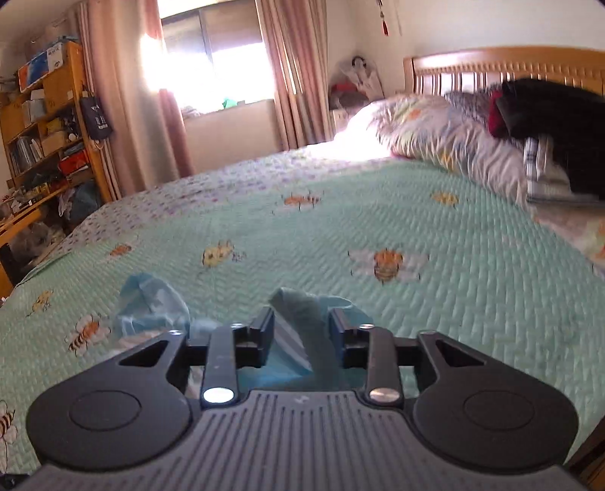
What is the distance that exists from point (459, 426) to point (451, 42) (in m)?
1.866

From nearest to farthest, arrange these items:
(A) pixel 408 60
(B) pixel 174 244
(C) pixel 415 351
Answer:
(C) pixel 415 351
(B) pixel 174 244
(A) pixel 408 60

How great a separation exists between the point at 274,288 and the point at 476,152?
2.112ft

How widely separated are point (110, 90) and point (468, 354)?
2655 millimetres

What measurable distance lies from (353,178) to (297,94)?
169.0 centimetres

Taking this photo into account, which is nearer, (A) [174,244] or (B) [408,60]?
(A) [174,244]

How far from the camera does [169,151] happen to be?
6.733 feet

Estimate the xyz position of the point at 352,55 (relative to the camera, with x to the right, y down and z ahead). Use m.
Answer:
(0.449, -1.761, 2.134)

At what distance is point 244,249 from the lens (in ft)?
1.917

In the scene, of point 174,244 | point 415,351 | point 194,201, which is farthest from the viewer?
point 194,201

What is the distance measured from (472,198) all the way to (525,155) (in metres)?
0.193

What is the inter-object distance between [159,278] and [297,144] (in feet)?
6.783

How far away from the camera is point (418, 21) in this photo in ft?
4.317

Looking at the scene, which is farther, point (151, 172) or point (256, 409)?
point (151, 172)

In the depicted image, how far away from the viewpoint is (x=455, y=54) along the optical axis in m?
1.087

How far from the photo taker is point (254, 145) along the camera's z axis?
2.355 m

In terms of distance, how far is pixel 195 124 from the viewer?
2.160 metres

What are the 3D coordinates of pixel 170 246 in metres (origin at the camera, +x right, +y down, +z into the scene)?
(-0.348, -0.001, 0.677)

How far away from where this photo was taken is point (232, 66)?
8.074ft

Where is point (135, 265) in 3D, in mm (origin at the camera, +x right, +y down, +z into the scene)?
(-421, 47, 615)

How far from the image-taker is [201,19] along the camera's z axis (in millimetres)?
2199

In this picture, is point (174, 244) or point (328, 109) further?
point (328, 109)

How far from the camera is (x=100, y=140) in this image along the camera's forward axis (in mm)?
1717
